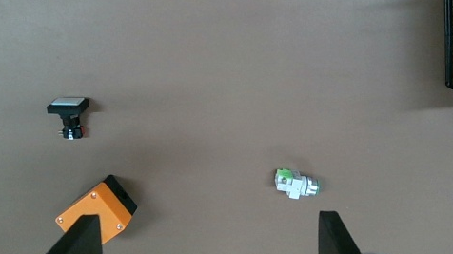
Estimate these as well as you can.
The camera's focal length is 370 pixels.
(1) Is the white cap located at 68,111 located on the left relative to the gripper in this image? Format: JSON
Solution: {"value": true}
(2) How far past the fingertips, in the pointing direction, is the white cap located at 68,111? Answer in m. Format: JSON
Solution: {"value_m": 0.360}
